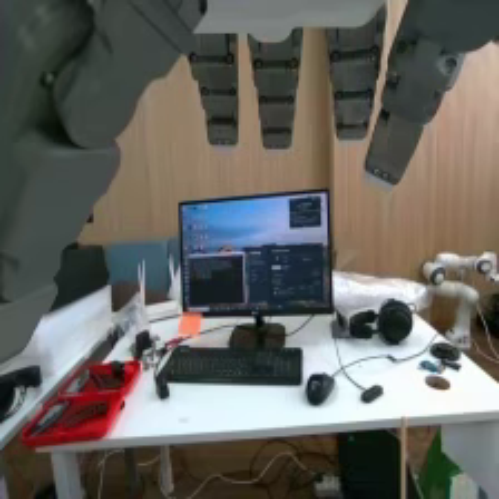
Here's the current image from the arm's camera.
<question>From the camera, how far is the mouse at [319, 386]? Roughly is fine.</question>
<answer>Around 79 centimeters</answer>
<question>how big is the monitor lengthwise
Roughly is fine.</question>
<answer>Around 54 centimeters</answer>
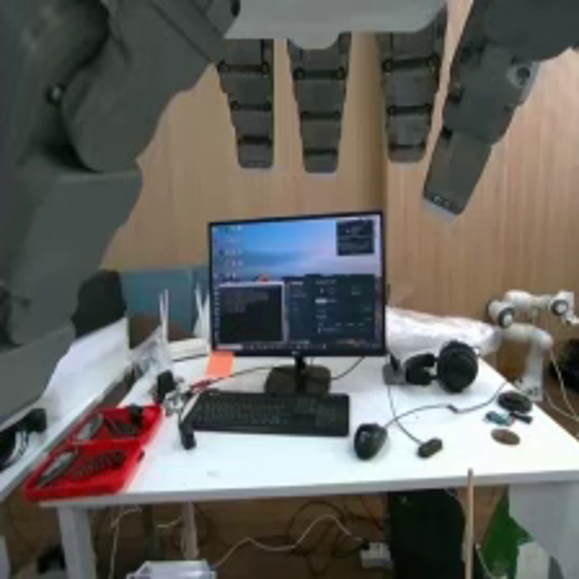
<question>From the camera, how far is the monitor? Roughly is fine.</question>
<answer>Around 108 centimeters</answer>
